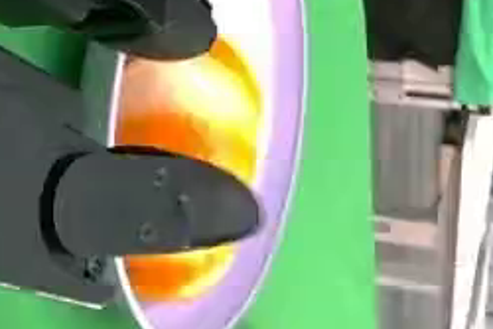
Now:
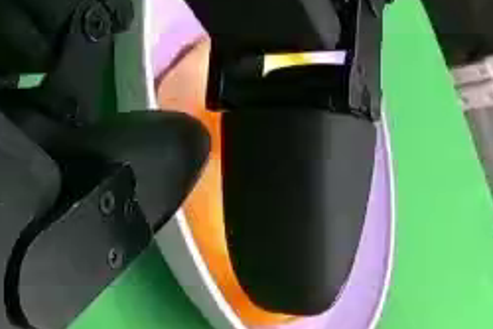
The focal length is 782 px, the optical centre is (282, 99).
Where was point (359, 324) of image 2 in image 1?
[230, 309]
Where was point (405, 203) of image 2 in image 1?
[295, 198]
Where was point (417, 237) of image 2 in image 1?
[297, 229]
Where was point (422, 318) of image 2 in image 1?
[281, 302]
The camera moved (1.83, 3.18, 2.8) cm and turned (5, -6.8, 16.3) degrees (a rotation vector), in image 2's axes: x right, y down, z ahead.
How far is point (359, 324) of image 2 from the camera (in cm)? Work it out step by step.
In image 1: (230, 309)
Lens distortion: small
With the camera's turn undone = (230, 309) rotated by (-5, 6.8, -16.3) degrees = (394, 377)
Shift in y = 377 - 324 = 53 px
Pixels from centre = 377 - 99 = 278 px
Depth = (focal length · move down - pixels from centre · move ahead) / shift = (782 · 3.18 - 278 · 2.8) / 53 = (2486.76 - 778.4) / 53 = 1708.36 / 53 = 32.2 cm
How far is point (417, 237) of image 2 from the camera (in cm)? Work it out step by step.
In image 1: (297, 229)
Lens distortion: small
With the camera's turn undone = (297, 229) rotated by (-5, 6.8, -16.3) degrees = (437, 278)
Shift in y = 278 - 237 = 41 px
Pixels from centre = 278 - 99 = 179 px
Depth = (focal length · move down - pixels from centre · move ahead) / shift = (782 · 3.18 - 179 · 2.8) / 41 = (2486.76 - 501.2) / 41 = 1985.56 / 41 = 48.4 cm
